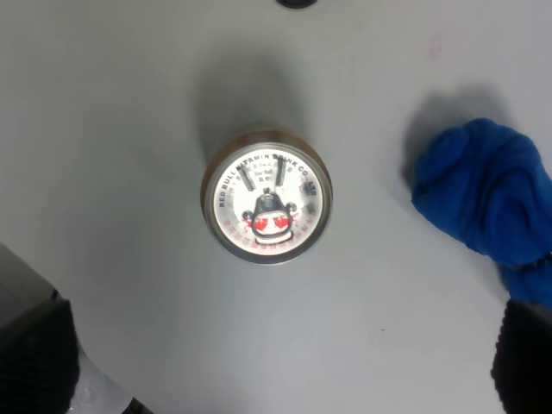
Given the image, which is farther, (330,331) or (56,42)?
(330,331)

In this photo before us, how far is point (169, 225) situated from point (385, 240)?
0.14 meters

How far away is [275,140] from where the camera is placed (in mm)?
236

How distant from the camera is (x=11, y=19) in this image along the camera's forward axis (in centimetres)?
29.8

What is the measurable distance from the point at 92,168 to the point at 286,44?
0.14m

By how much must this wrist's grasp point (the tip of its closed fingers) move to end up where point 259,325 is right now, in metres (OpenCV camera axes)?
(-0.015, 0.049, 0.231)

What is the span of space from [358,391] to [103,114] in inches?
9.80

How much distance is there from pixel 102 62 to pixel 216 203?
0.424 ft

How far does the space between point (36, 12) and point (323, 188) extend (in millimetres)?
194

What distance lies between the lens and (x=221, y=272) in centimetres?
34.1

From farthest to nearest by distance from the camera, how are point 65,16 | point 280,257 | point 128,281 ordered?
point 128,281, point 65,16, point 280,257

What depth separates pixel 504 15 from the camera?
0.32 m

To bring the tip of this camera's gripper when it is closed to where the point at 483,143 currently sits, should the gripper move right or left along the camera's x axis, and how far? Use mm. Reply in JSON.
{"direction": "right", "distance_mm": 109}

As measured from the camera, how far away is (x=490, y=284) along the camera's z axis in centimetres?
35.8

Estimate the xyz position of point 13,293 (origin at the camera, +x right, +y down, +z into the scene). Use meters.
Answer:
(-0.166, 0.054, 0.333)

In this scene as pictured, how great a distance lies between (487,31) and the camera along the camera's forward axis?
319mm

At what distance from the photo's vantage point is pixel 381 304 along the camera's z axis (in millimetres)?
355

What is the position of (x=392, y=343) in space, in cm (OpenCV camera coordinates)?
(7.8, 9.4, 36.2)

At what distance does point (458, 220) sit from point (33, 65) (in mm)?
259

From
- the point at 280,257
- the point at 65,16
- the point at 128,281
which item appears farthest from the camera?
the point at 128,281

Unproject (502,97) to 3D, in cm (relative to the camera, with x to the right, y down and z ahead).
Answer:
(13.9, -6.8, 32.9)

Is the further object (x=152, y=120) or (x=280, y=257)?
(x=152, y=120)

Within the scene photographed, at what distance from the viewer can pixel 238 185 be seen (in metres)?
0.24

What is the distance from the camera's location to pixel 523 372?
0.11m

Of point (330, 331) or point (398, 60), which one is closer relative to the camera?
point (398, 60)

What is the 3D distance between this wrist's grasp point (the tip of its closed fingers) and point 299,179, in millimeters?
128

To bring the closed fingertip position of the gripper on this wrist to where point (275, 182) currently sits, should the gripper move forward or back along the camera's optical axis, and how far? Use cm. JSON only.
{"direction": "forward", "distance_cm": 12.0}
